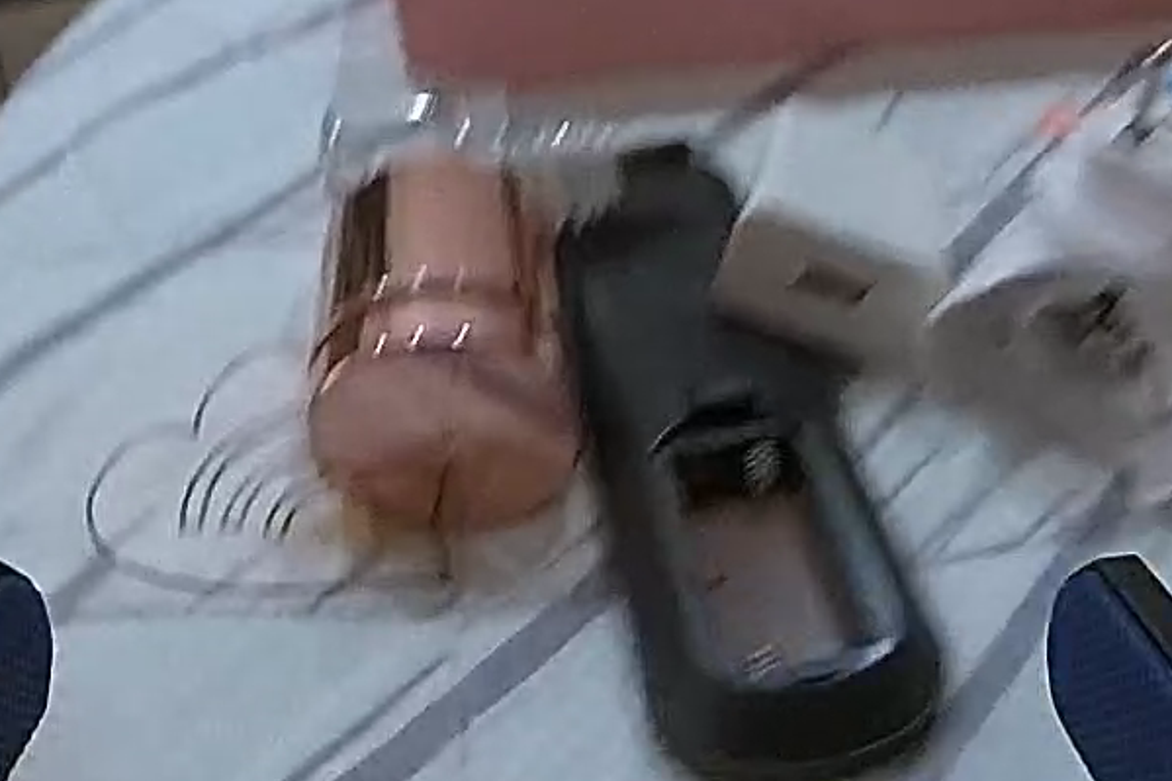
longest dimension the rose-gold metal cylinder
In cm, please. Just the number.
6.8
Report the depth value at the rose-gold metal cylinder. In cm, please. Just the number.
18.8
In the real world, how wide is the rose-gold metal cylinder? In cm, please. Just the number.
4.0
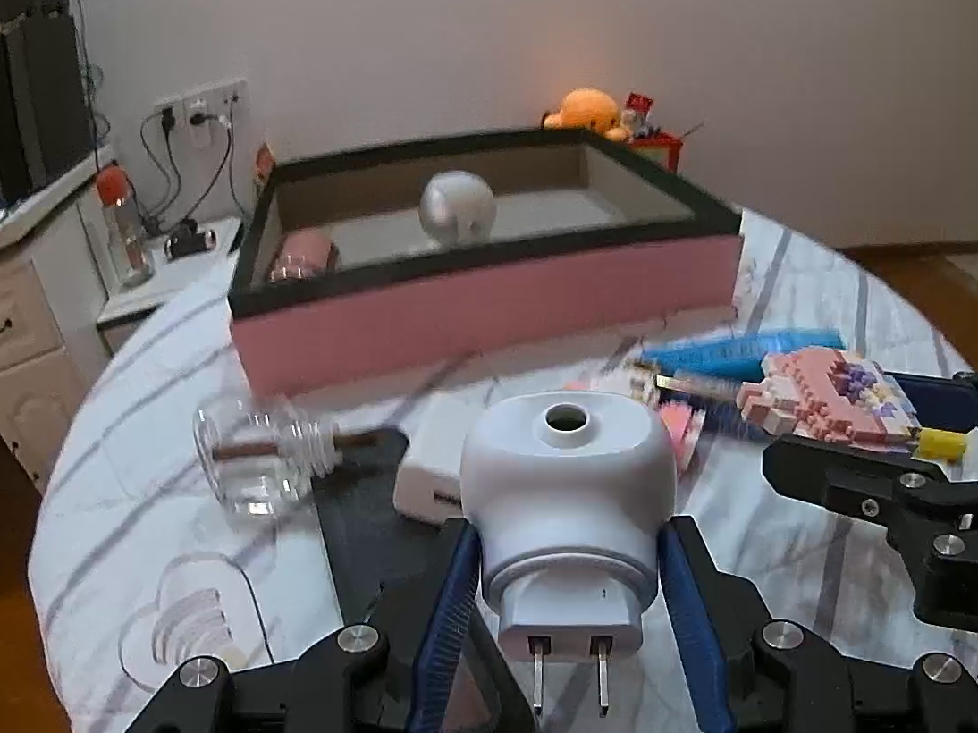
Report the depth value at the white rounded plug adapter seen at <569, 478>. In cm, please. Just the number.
10.9
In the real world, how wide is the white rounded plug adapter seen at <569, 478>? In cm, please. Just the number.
3.9
